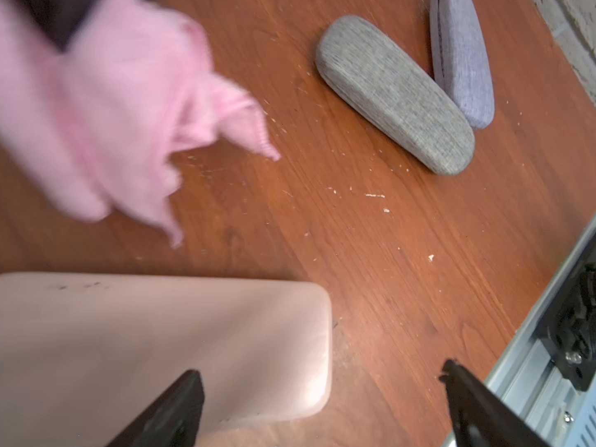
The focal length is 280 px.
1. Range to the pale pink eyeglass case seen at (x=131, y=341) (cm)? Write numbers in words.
thirteen centimetres
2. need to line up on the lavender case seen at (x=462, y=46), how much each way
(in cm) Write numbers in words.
thirteen centimetres right; ten centimetres up
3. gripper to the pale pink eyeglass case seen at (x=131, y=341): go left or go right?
left
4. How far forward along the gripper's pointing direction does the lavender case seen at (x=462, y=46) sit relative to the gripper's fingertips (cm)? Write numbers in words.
twenty-four centimetres
